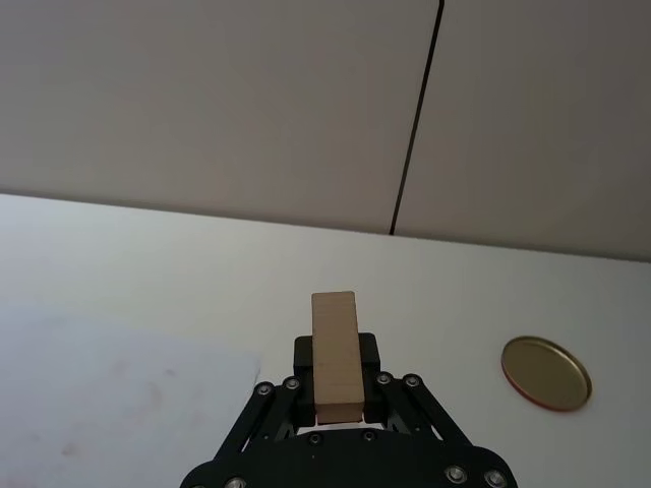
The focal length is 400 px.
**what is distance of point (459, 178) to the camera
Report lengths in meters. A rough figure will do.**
Roughly 0.39 meters.

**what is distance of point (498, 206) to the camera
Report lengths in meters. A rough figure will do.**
Roughly 0.41 meters.

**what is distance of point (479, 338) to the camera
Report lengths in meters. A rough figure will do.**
Roughly 0.34 meters.

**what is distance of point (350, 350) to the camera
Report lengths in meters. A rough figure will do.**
Roughly 0.15 meters.

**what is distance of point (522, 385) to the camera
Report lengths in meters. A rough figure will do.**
Roughly 0.30 meters.

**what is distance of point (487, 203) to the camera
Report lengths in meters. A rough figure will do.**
Roughly 0.41 meters.

